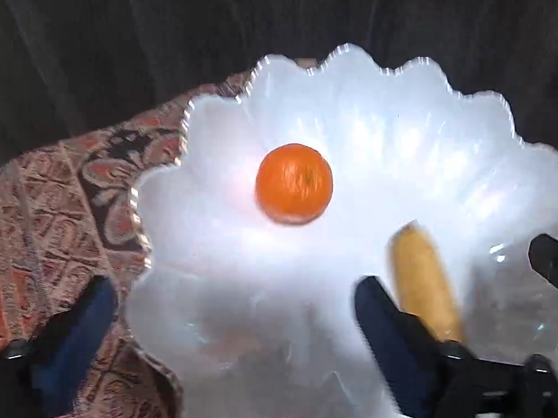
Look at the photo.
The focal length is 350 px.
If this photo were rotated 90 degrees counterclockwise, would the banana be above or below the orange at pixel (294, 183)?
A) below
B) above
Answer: B
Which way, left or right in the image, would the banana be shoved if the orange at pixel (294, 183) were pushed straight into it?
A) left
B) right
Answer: B
